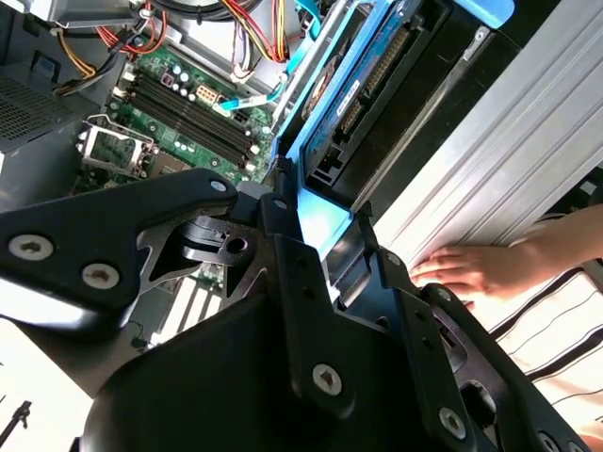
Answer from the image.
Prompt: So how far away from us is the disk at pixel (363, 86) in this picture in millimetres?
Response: About 127 millimeters.

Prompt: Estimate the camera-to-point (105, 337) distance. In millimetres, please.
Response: It's about 65 millimeters away.

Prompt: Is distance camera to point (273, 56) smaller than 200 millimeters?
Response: no

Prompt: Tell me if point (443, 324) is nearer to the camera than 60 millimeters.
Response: no

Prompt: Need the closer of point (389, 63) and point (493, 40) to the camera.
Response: Point (389, 63).

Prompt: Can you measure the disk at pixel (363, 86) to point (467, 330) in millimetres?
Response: 85 millimeters or so.

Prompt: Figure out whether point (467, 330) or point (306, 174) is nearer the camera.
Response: Going with point (467, 330).

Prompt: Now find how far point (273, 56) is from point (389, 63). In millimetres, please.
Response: Just about 230 millimeters.

